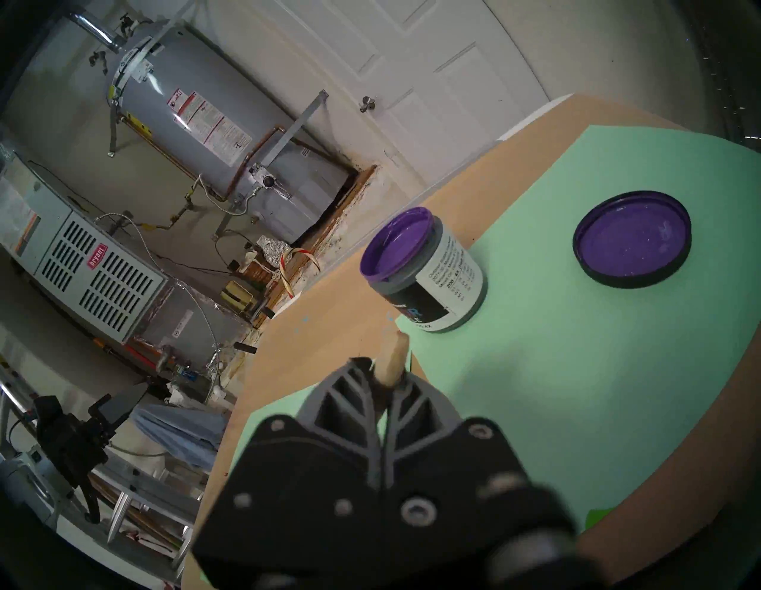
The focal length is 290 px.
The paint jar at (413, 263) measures 6.6 centimeters across.
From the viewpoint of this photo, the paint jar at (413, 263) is 18.9 centimeters away.
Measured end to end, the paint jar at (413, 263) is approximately 10.2 centimeters.
